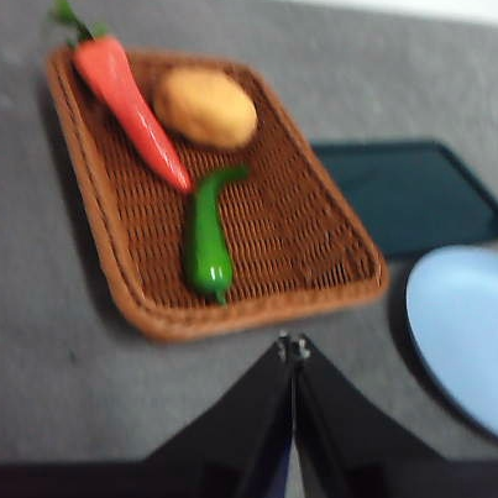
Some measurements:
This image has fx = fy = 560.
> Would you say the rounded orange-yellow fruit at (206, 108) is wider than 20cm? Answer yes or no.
No.
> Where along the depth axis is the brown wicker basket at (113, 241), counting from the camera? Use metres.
0.338
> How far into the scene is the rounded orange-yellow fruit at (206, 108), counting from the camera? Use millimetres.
464
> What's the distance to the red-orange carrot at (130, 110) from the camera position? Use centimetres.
43.6
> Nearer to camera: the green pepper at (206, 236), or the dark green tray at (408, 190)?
green pepper
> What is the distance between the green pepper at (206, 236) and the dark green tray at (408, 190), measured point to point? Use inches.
10.6
